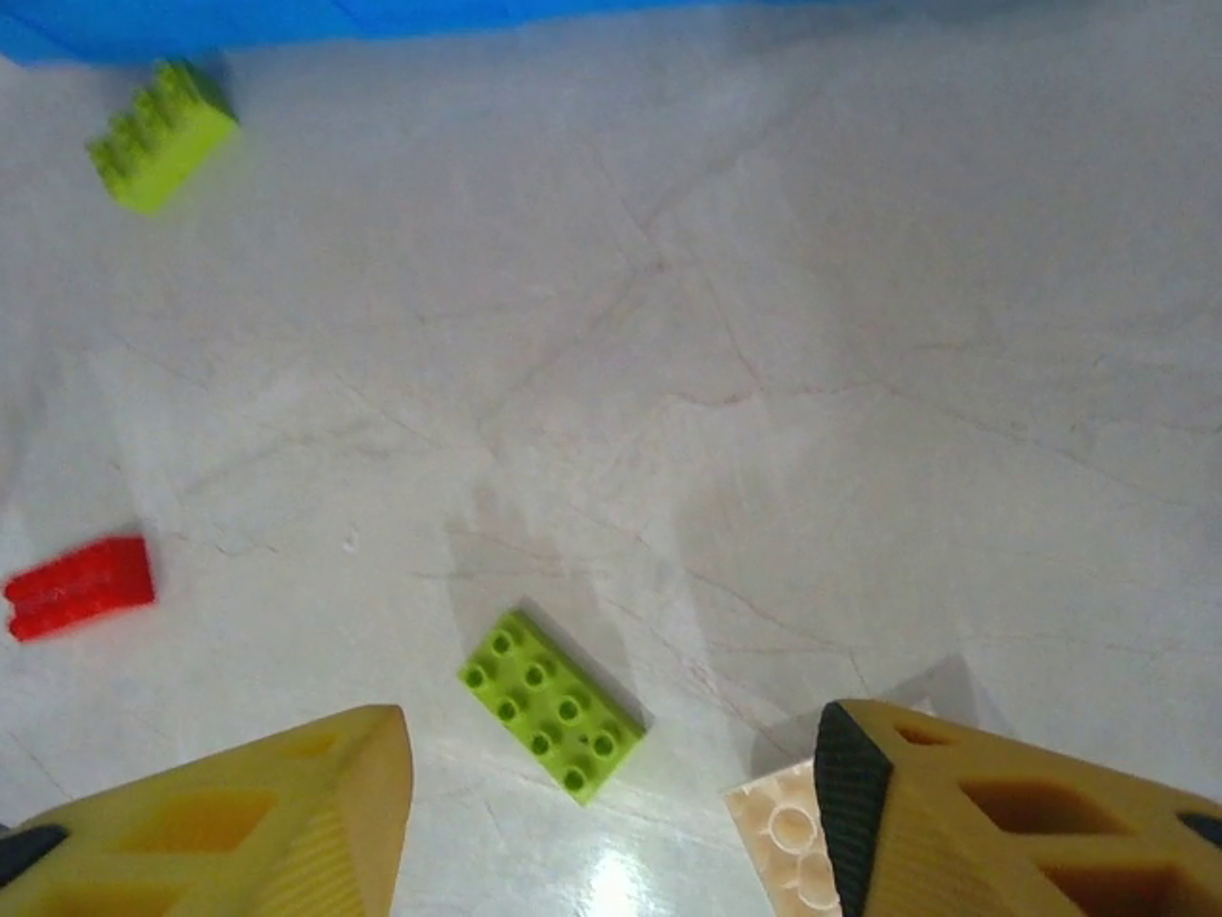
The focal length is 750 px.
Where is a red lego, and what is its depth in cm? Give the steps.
Position in the image: (77, 587)
Endpoints: (67, 553), (88, 621)
Size in the image = √((88 - 67)² + (621 - 553)²) = 71 px
True size ≈ 3.1 cm
Depth = focal length × true size / size in the image = 750 × 3.1 / 71 = 32.7 cm
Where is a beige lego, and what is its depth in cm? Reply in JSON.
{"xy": [787, 841], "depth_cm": 21.5}
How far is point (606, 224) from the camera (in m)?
0.271
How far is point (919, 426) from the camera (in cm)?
23.1
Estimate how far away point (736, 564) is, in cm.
24.7
